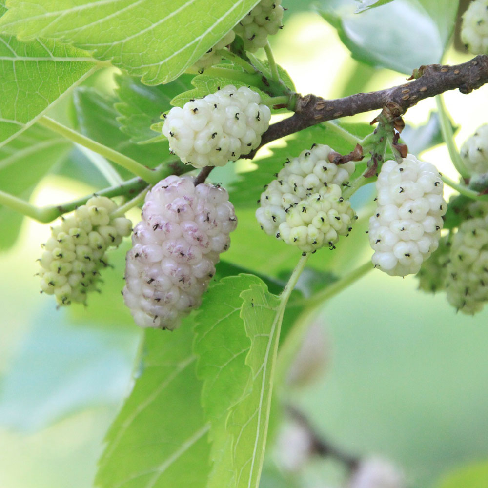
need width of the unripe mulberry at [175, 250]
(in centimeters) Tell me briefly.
The unripe mulberry at [175, 250] has a width of 1.4 centimeters.
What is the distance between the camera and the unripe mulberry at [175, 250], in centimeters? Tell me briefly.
The camera sees the unripe mulberry at [175, 250] at a depth of 13.7 centimeters.
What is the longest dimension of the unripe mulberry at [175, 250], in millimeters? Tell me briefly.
Along its longest axis, the unripe mulberry at [175, 250] measures 24 millimeters.
